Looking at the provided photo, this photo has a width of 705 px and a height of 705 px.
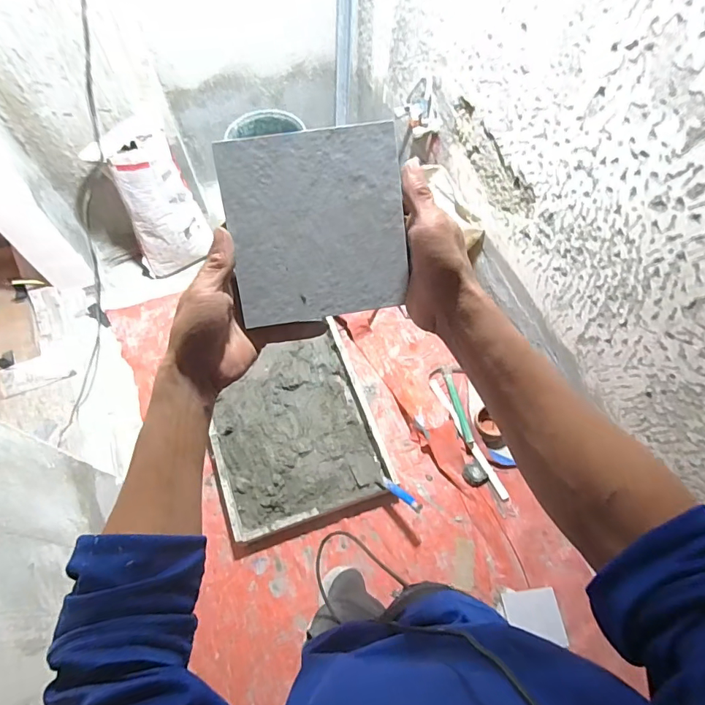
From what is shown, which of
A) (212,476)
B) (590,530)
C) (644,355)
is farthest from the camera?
(212,476)

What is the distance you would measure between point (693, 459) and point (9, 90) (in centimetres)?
210.7

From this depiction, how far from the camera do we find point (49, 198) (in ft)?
5.269

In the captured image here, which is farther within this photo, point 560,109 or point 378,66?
point 378,66

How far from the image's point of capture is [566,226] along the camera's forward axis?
1.160 meters

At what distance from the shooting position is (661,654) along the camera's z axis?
26.8 centimetres

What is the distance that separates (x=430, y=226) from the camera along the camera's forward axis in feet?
1.148

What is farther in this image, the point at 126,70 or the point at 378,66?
the point at 378,66

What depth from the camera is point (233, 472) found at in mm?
1433

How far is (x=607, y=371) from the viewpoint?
1.168 m

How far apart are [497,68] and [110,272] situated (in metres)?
1.647

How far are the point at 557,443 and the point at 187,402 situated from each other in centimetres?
27.6

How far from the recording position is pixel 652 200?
91.8 cm

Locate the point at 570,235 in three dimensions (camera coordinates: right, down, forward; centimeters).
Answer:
(52.8, -27.8, 115.8)

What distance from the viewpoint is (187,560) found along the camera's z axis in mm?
334

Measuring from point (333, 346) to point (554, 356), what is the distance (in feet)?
2.356

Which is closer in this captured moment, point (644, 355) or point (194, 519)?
point (194, 519)

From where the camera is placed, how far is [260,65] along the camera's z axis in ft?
5.928

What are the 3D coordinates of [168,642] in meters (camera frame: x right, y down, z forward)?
(-0.138, 0.216, 0.313)

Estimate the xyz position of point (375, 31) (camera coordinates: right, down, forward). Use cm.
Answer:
(7.6, -116.6, 175.9)

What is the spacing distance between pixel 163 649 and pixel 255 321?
0.864 feet

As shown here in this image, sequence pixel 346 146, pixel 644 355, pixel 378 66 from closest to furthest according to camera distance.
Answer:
pixel 346 146 < pixel 644 355 < pixel 378 66

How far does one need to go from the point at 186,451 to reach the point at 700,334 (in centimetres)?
97.9
